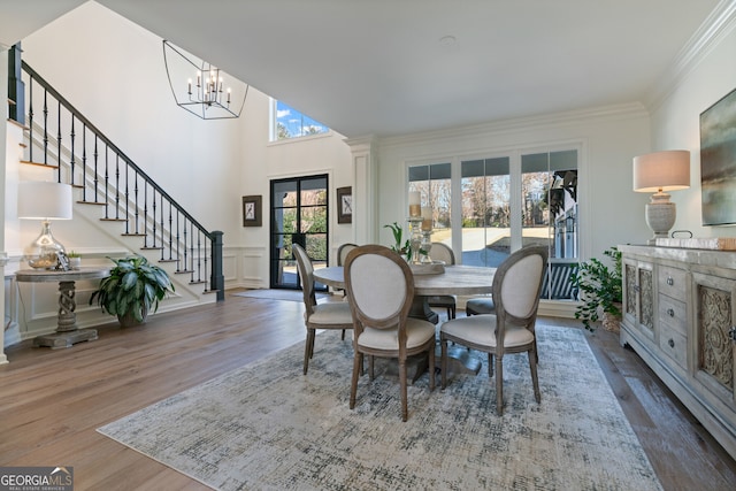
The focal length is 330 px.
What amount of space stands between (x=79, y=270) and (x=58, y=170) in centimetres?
148

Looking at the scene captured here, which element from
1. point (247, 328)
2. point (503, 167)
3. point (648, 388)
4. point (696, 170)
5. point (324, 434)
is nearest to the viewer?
point (324, 434)

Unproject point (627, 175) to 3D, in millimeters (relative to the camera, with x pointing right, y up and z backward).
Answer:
(3034, 821, -3916)

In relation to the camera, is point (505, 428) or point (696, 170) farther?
point (696, 170)

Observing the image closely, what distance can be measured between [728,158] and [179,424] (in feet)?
11.9

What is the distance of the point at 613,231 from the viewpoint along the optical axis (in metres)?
3.99

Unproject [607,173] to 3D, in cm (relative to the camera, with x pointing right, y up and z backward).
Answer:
(286, 87, -400)

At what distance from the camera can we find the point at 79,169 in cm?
435

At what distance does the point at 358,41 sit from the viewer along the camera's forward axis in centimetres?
260

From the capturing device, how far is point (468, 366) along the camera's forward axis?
244 cm

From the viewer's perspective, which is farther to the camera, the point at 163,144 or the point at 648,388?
the point at 163,144

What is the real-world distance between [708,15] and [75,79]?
267 inches

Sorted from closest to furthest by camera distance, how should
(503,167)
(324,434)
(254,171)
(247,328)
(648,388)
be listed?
(324,434)
(648,388)
(247,328)
(503,167)
(254,171)

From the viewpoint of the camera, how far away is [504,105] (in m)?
3.88

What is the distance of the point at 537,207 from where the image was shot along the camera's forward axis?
4.33 meters

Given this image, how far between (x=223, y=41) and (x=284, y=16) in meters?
0.64

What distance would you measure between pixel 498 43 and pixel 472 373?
2.52m

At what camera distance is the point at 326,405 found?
1.94m

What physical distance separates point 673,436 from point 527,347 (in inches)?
28.8

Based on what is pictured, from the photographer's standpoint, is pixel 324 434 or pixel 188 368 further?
pixel 188 368

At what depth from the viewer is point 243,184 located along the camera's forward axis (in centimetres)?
713

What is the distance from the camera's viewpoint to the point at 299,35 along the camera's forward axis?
251cm

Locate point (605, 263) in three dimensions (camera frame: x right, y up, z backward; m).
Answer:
(2.87, -0.22, -4.05)
